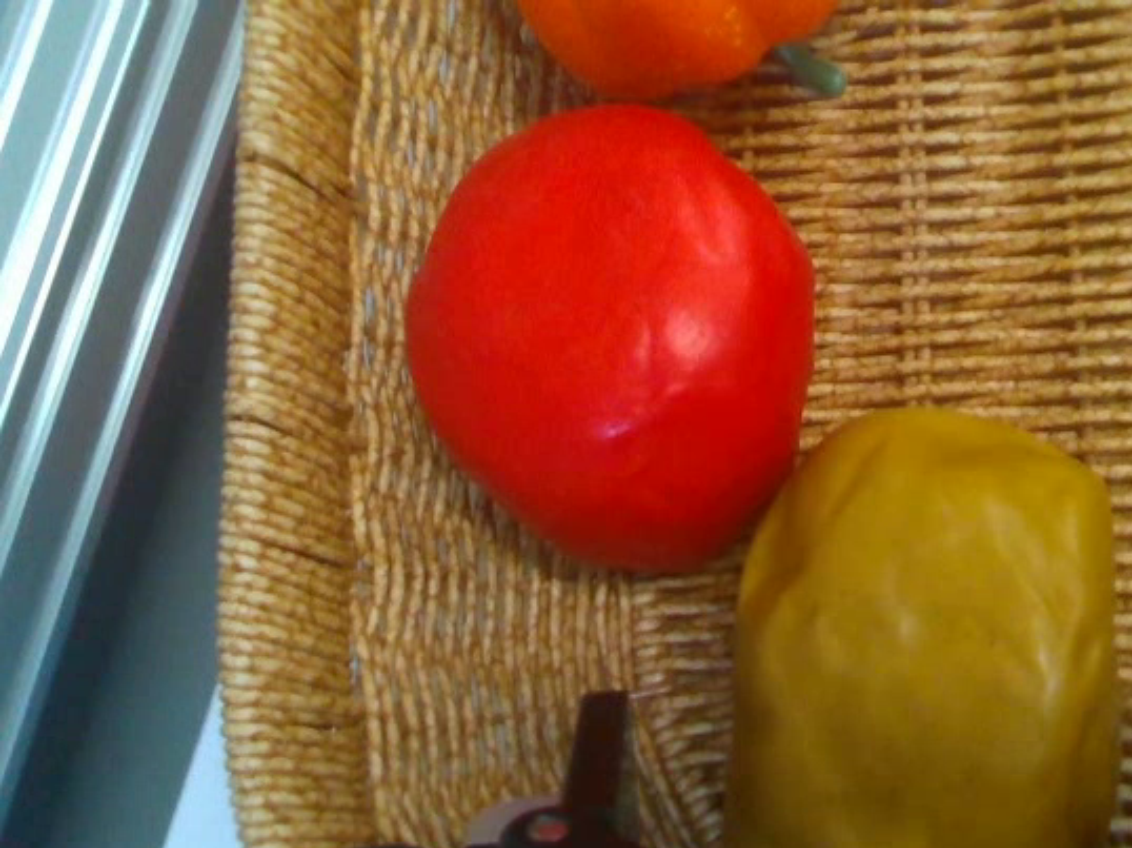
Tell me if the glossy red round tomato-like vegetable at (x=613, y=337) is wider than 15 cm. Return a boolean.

false

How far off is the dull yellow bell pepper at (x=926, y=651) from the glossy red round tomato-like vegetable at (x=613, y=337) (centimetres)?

6.7 cm

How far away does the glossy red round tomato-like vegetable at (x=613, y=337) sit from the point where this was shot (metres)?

0.198 m

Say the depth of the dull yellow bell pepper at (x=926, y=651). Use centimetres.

18.3 cm

